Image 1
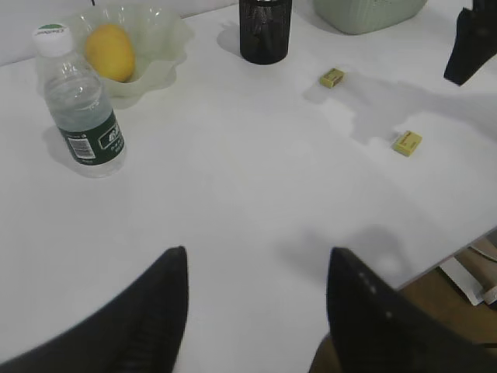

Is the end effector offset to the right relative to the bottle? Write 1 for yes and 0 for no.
1
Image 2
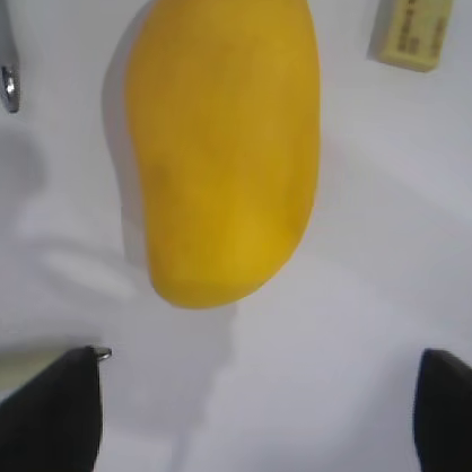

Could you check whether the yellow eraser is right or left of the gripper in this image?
Right.
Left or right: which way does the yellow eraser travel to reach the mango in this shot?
Left.
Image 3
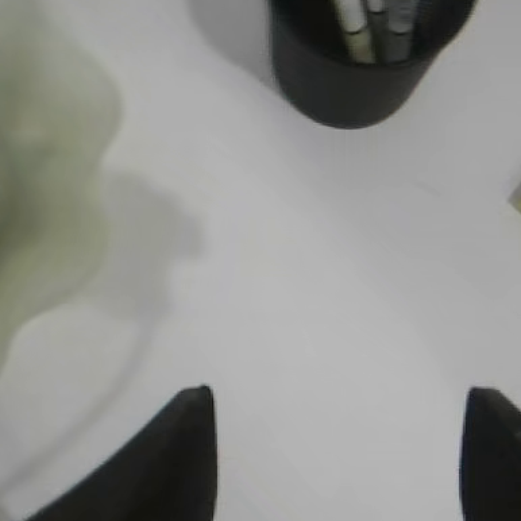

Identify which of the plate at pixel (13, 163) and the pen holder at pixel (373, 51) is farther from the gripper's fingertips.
The plate.
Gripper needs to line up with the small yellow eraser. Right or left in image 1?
Right.
